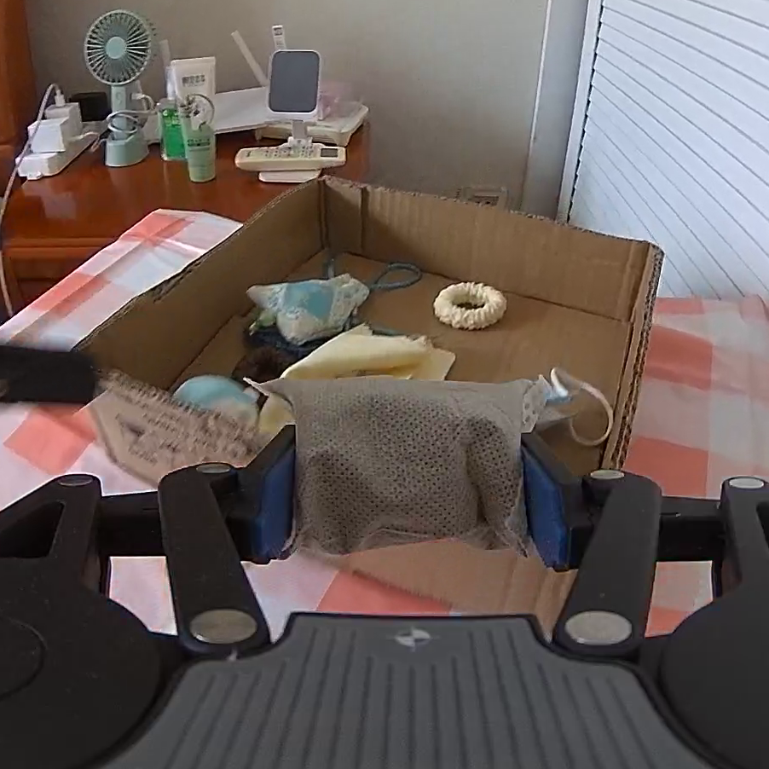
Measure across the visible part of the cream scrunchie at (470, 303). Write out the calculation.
True size ≈ 4.9 cm
Opposite edges: (432, 306), (506, 306)
Size in the image = 506 − 432 = 74 px
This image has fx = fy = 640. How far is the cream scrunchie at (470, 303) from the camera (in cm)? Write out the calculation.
Distance from the camera = focal length × true size ÷ size in the image = 640 × 4.9 ÷ 74 = 42.4 cm
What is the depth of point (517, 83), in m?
0.989
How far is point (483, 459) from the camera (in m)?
0.126
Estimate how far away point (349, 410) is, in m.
0.131
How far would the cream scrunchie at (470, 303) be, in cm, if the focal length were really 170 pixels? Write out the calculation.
Distance from the camera = focal length × true size ÷ size in the image = 170 × 4.9 ÷ 74 = 11.3 cm
